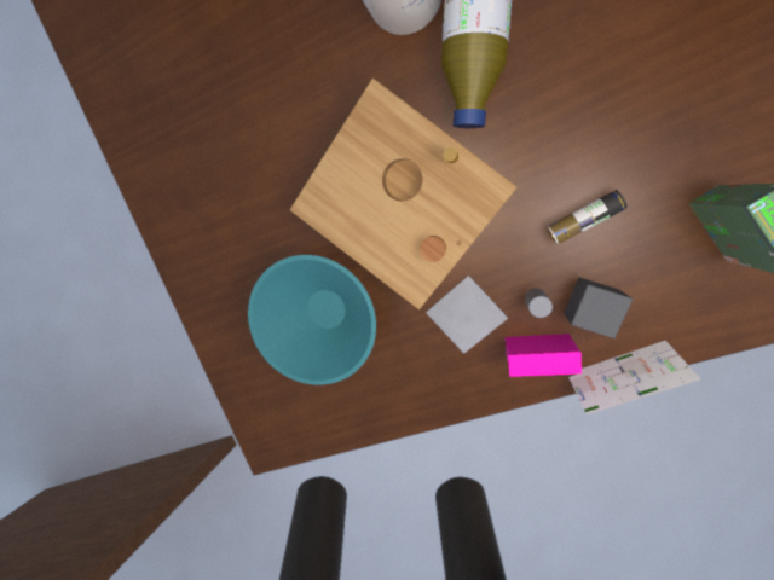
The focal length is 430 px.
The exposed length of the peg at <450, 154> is 0.032m.
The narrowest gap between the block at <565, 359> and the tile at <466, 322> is 0.015m.
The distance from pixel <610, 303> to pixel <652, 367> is 0.081m.
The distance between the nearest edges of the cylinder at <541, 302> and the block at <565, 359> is 0.031m.
